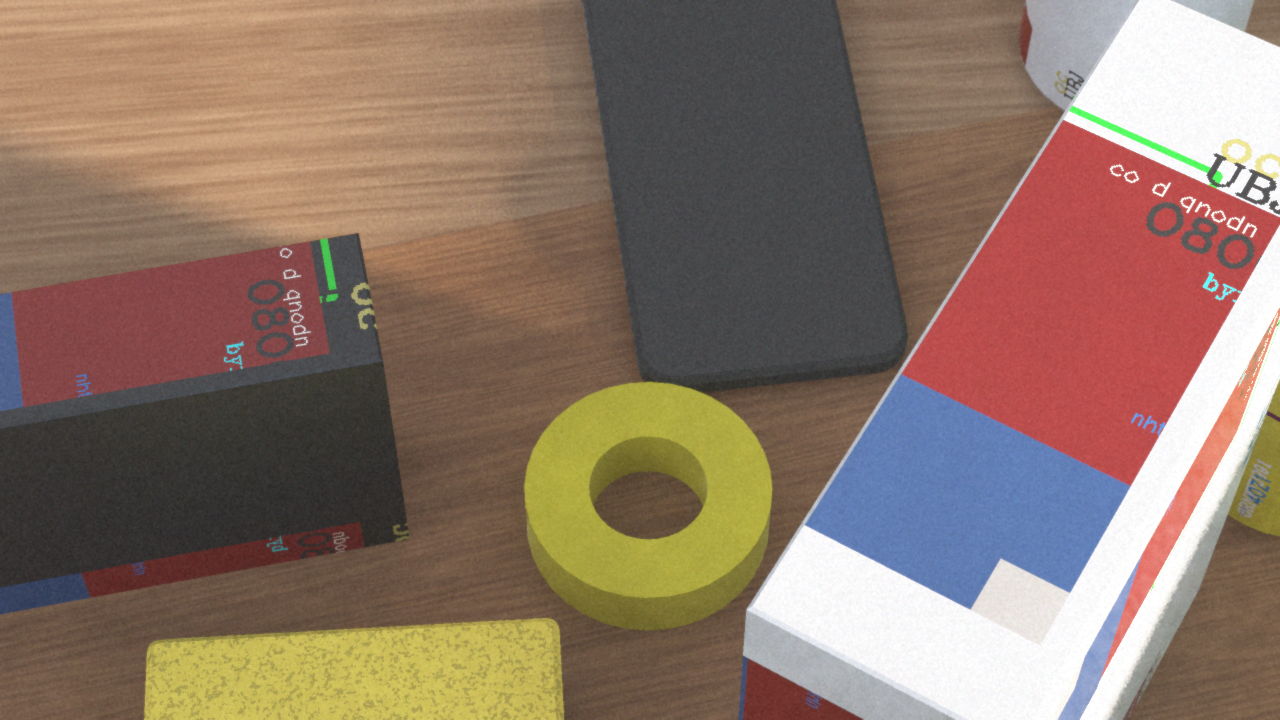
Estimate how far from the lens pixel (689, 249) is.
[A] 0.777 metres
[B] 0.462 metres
A
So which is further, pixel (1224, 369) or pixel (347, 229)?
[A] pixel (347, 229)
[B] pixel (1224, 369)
A
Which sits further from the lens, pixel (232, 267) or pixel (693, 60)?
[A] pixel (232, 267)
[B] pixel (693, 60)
B
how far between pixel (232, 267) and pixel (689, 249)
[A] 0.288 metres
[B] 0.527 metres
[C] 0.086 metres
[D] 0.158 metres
D
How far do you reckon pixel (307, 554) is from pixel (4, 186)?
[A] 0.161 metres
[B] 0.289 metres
A
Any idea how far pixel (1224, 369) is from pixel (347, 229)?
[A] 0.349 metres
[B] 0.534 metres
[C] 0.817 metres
A
